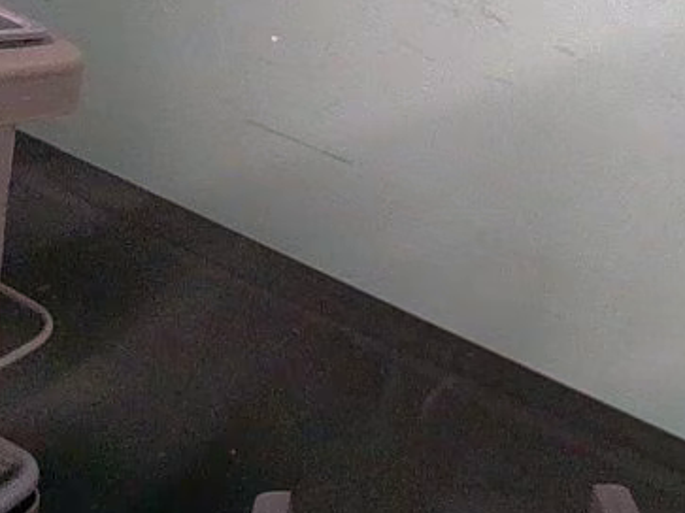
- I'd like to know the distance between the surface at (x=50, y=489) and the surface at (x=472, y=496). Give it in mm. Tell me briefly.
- As the crow flies, the surface at (x=50, y=489) to the surface at (x=472, y=496) is 169 mm.
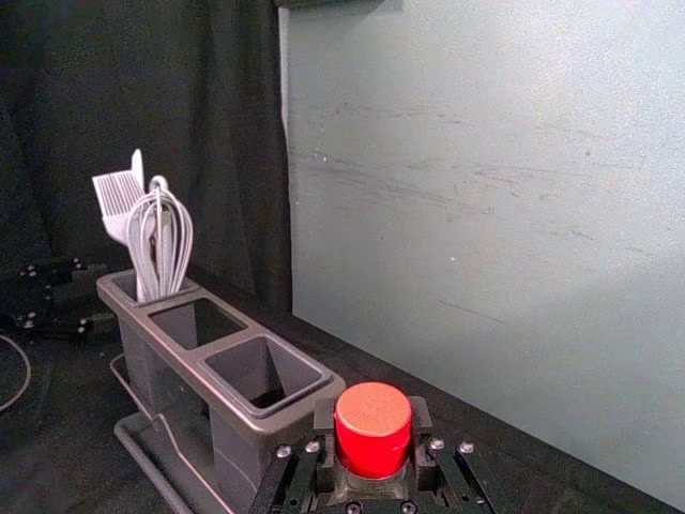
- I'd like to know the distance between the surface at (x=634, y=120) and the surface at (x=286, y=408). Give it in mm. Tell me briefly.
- As the crow flies, the surface at (x=634, y=120) to the surface at (x=286, y=408) is 574 mm.
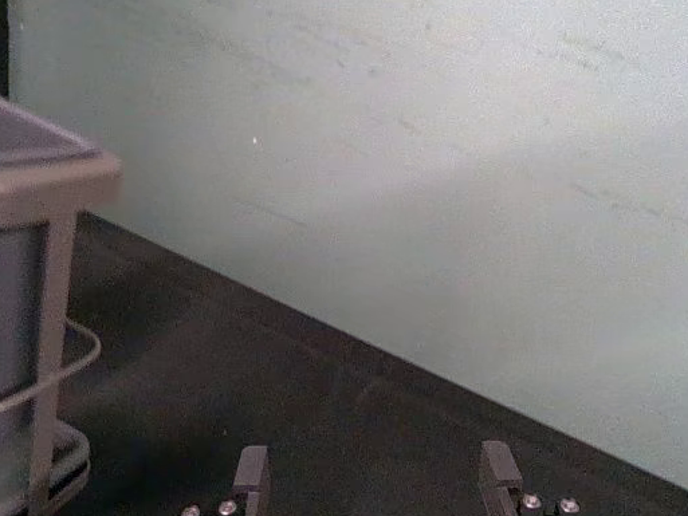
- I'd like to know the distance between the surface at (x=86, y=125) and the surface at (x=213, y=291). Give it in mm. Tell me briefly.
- As the crow flies, the surface at (x=86, y=125) to the surface at (x=213, y=291) is 525 mm.
